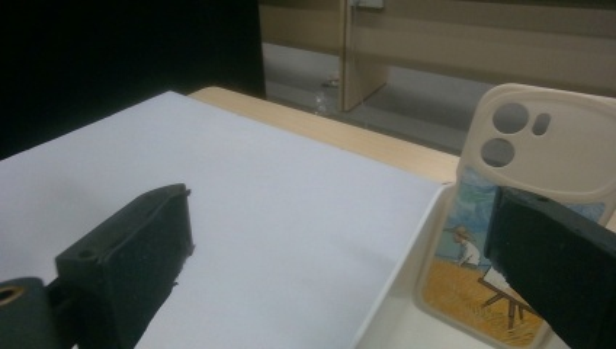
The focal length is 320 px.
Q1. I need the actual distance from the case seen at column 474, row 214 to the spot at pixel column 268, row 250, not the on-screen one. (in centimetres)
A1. 18.6 centimetres

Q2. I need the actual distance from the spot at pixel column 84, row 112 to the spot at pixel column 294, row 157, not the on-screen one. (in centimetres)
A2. 102.5 centimetres

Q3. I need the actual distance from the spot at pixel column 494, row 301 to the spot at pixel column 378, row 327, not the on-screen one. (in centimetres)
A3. 9.5 centimetres

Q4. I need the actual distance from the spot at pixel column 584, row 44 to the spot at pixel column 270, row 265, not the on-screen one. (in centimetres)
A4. 146.5 centimetres

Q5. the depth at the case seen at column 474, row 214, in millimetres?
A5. 206 millimetres

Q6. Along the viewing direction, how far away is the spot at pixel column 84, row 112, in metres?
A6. 1.094 metres

